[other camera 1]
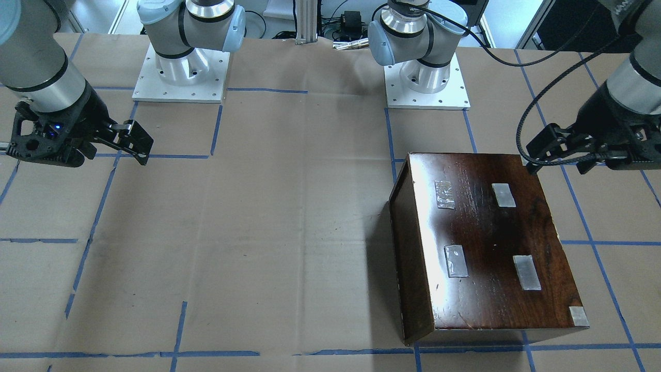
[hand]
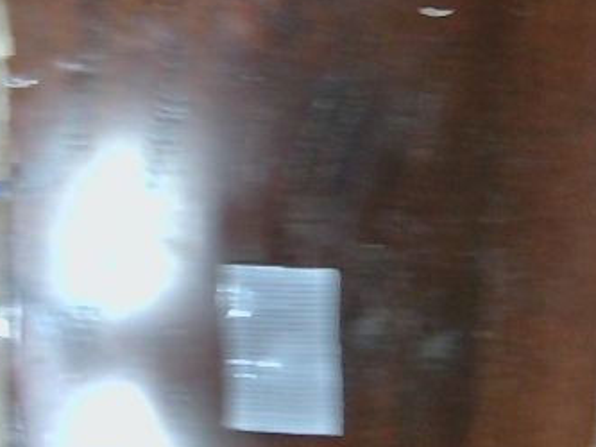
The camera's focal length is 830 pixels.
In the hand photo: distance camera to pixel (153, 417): 25.3 cm.
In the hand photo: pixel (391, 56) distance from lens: 23.6 cm.
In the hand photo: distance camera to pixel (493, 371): 25.2 cm.
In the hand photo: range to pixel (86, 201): 24.2 cm.
